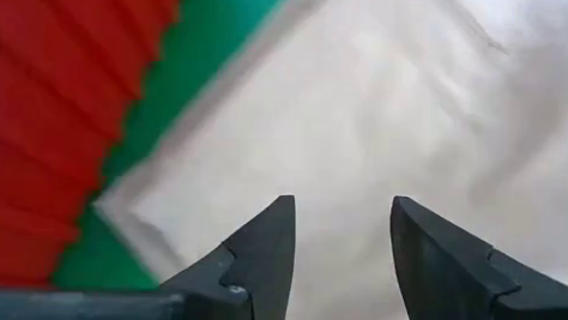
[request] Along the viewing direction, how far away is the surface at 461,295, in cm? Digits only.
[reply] 6.5
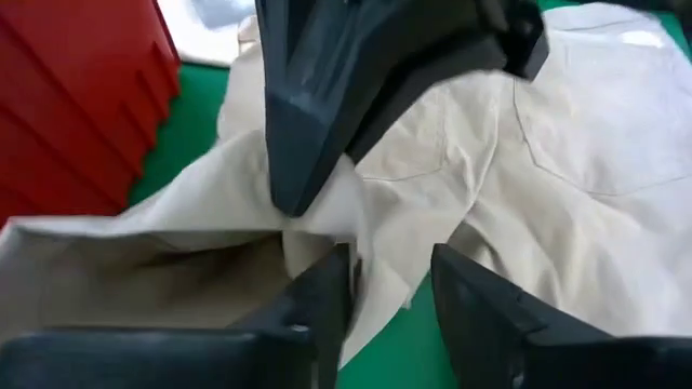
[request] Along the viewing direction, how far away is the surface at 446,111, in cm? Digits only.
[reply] 33.6
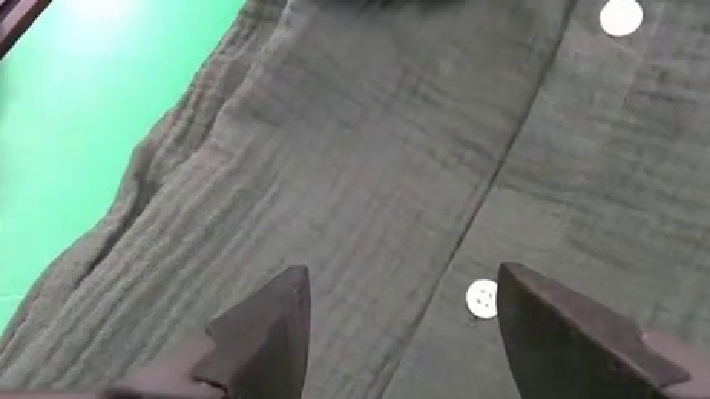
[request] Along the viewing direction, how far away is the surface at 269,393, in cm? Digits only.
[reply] 7.4
